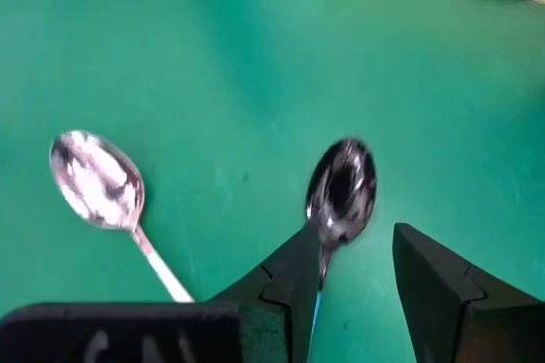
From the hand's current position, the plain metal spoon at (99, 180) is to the left.
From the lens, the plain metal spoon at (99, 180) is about 0.190 m away.
